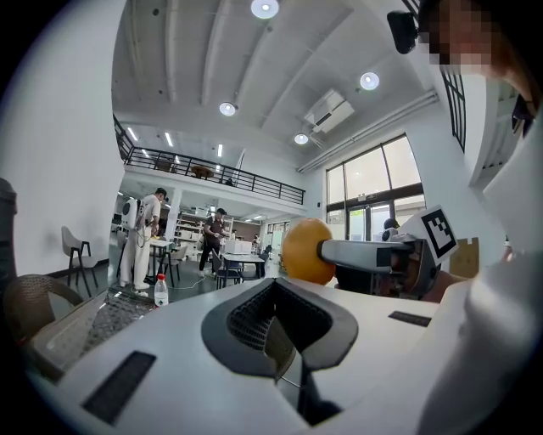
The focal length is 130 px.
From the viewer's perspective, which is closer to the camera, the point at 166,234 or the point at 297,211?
the point at 166,234

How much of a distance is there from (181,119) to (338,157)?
6096 mm

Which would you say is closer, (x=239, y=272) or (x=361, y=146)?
(x=239, y=272)

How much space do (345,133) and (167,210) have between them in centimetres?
928.2

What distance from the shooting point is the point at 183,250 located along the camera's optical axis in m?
1.98

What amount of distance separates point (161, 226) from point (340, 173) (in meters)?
9.09

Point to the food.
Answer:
(305, 251)

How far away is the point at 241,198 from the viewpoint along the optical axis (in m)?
4.36

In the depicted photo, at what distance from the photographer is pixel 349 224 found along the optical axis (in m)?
3.83

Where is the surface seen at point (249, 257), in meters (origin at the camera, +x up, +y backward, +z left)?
(-0.691, -2.080, 0.379)

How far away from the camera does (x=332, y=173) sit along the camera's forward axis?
4.83m

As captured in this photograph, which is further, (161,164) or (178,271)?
(161,164)

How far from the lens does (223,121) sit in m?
4.19

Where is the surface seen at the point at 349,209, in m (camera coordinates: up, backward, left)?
(0.247, -3.888, -2.585)

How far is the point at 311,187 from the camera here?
5438 millimetres

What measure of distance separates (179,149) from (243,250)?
6.74 m

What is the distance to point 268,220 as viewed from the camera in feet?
22.93

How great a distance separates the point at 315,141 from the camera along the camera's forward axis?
4.42 meters
